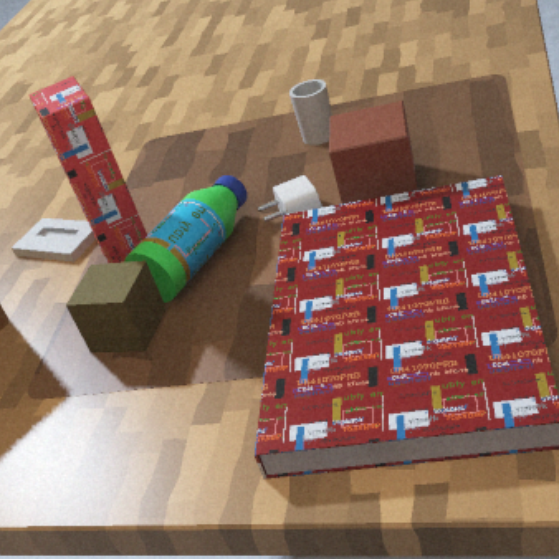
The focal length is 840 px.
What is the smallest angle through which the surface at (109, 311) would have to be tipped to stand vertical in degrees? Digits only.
2

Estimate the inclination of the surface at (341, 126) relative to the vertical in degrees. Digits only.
90

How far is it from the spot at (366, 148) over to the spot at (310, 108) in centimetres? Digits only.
14

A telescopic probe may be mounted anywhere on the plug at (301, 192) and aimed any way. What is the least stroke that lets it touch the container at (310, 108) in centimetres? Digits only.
9

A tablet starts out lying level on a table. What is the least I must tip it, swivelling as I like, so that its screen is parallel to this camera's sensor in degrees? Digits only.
54

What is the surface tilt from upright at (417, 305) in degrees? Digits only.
90

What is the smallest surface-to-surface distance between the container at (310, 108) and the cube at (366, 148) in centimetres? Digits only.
7

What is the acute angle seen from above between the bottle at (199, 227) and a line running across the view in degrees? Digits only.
60

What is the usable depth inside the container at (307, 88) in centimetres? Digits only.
4

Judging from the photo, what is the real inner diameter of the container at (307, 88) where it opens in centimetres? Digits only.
3

